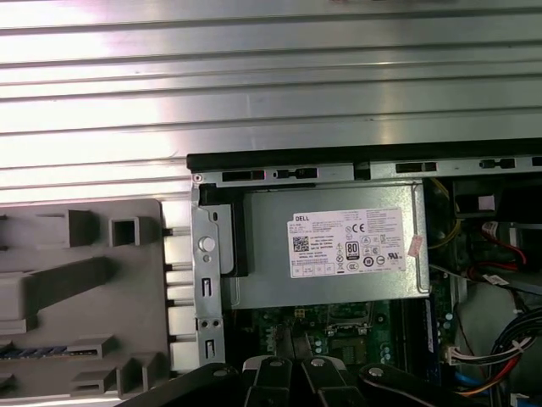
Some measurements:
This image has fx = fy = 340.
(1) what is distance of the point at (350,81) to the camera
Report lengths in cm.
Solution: 38.9 cm or so.
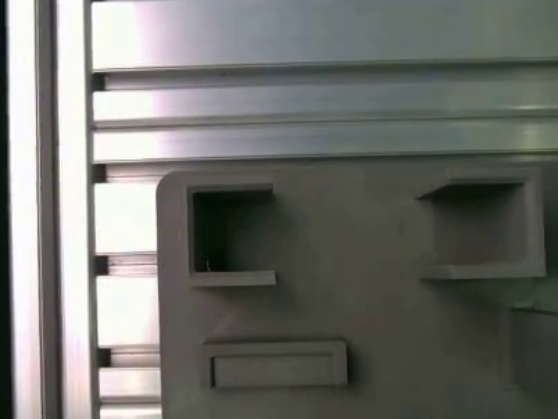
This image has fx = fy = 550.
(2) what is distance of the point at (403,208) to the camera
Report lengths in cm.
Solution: 23.4 cm or so.
